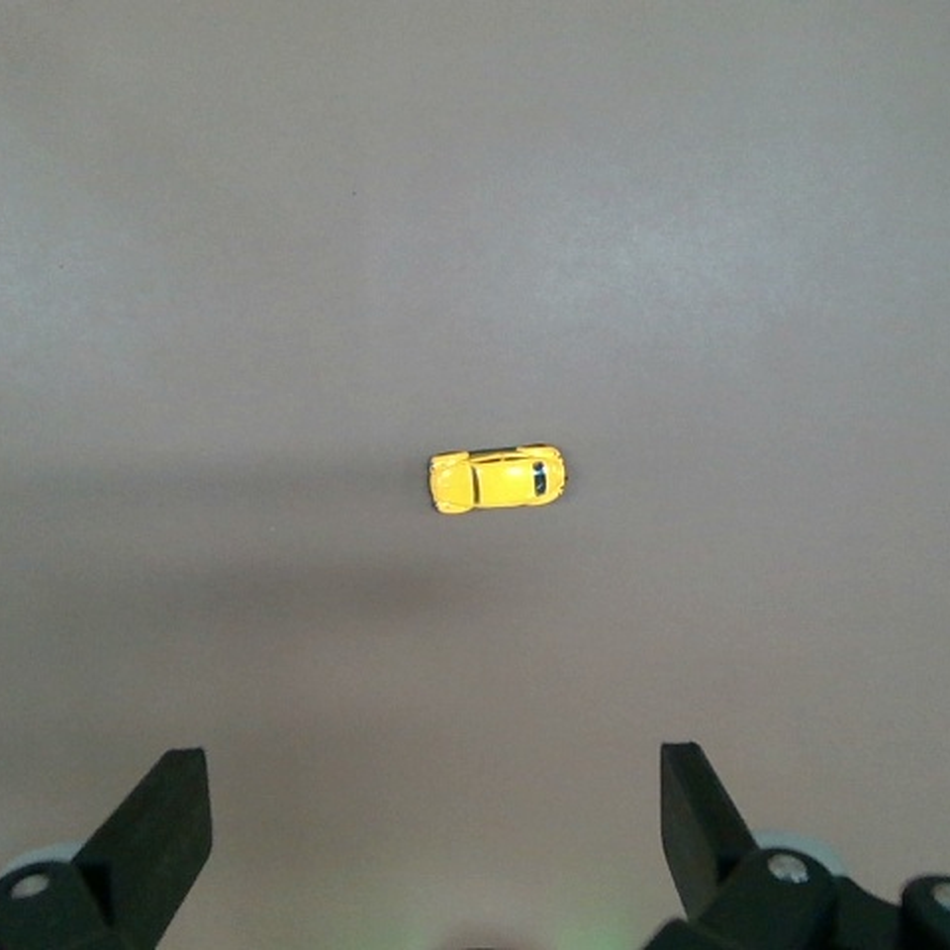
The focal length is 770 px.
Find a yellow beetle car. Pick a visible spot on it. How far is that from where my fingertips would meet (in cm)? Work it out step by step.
Where the fingertips would meet: at (437, 757), depth ≈ 16.4 cm
Yellow beetle car: at (519, 475), depth ≈ 58.2 cm
Forward = object depth − fingertip depth = 58.2 − 16.4 = 41.8 cm
Right of the fingertips ≈ 3.5 cm
Down from the fingertips ≈ -6.1 cm
Total distance = √(forward² + right² + down²) = √(41.8² + 3.5² + (-6.1)²) = 42.4 cm
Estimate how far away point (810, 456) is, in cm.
60.4
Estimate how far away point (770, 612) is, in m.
0.63
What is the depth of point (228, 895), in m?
0.70
